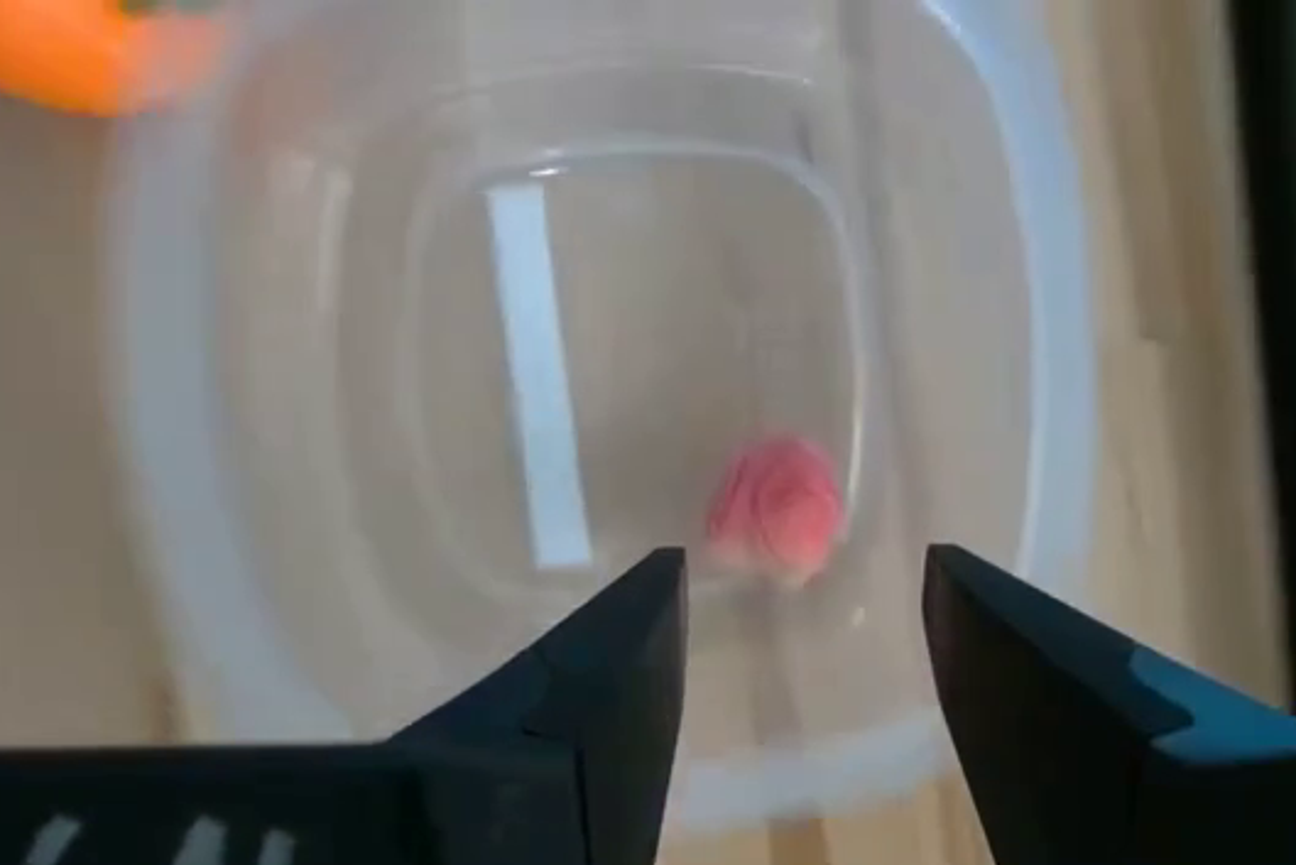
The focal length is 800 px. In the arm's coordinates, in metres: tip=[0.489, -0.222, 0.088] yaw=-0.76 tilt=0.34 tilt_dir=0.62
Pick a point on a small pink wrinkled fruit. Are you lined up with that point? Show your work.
Small pink wrinkled fruit: at (777, 510)
Going straight down, the gripper lands at: (764, 517)
Offset right in the picture ~ 0.003 m
Offset up in the picture ~ 0.001 m
Picture right, in the arm's axes = (cos(yaw), sin(yaw)) = (cos(-0.76), sin(-0.76)) = (0.725, -0.689)
Picture up, in the arm's axes = (-sin(yaw), cos(yaw)) = (0.689, 0.725)
Move = offset right * picture right + offset up * picture up = 0.003 * (0.725, -0.689) + 0.001 * (0.689, 0.725) = (0.003, -0.001) m
Target = tip + move = (0.489, -0.222) + (0.003, -0.001) = (0.492, -0.223) m
Distance to move = sqrt(0.003**2 + (-0.001)**2) = 0.003 m
Lined up (within 0.02 m)? 0.003 < 0.02, so yes
